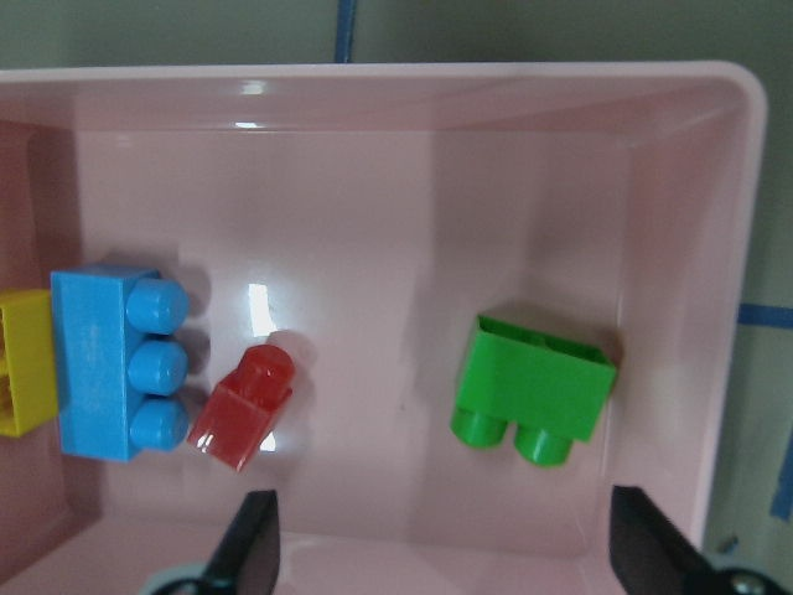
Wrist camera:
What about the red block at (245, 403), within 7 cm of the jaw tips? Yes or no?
No.
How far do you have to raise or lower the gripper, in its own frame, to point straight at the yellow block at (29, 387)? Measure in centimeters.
Roughly 0.3 cm up.
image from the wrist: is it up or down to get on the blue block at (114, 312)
Up, in the camera frame.
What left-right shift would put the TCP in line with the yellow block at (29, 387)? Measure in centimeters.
18.6 cm to the left.
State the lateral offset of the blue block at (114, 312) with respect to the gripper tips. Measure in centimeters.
Something like 14.6 cm to the left.
